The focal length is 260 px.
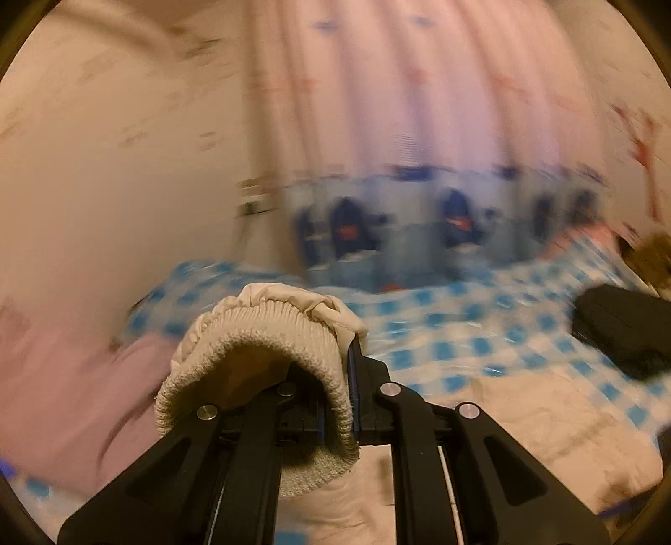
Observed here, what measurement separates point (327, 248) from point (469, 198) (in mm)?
556

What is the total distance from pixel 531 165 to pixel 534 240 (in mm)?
319

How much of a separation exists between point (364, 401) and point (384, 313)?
0.630m

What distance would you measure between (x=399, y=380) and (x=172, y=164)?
111.5cm

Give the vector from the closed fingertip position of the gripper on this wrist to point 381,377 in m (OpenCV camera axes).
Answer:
(0.018, 0.003, -0.041)

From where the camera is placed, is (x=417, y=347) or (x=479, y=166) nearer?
(x=417, y=347)

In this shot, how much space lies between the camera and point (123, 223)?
2.023ft

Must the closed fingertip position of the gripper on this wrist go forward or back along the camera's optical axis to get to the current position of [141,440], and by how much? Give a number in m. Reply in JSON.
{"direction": "forward", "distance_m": 0.102}

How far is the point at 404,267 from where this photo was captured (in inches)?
36.48

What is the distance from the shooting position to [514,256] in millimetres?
873

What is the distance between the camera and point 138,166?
0.669 meters

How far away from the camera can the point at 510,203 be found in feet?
2.687

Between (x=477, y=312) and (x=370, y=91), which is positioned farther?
(x=370, y=91)

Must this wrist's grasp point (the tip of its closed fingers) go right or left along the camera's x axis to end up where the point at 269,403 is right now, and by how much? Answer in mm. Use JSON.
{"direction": "left", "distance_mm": 20}

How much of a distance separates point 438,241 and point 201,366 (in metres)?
0.931

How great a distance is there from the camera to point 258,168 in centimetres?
99.7

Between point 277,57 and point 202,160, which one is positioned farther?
point 202,160

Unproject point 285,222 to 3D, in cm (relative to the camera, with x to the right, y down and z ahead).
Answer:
(-19.7, -21.2, 103.8)

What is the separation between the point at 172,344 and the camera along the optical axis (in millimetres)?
418

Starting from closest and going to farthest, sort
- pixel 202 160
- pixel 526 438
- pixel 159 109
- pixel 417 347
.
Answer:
1. pixel 526 438
2. pixel 417 347
3. pixel 159 109
4. pixel 202 160

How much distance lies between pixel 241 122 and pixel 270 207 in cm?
43.4

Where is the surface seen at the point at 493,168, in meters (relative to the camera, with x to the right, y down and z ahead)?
(0.608, -0.401, 0.792)

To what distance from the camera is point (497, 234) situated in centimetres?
85.4

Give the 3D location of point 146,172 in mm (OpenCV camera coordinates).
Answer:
(-689, -376, 718)

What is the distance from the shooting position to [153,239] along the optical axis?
0.755 metres

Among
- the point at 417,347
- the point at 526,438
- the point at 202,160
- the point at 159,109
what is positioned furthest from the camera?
the point at 202,160

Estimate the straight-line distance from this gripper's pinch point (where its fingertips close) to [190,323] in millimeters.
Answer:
500
